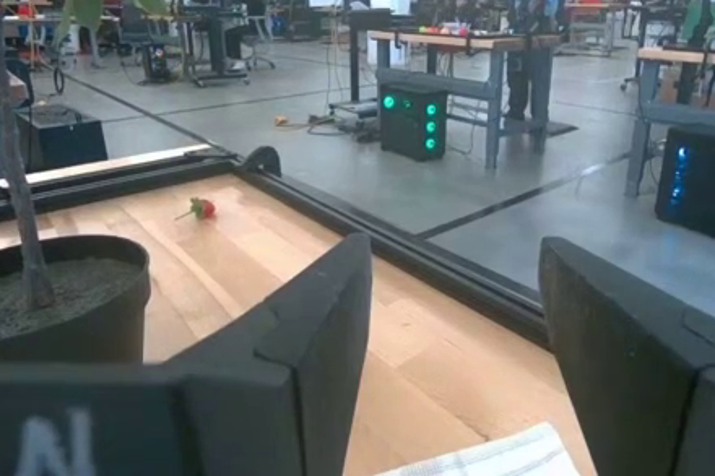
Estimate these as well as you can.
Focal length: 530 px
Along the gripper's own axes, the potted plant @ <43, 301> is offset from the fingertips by 22.7 cm to the left, 11.8 cm down and 16.9 cm forward.
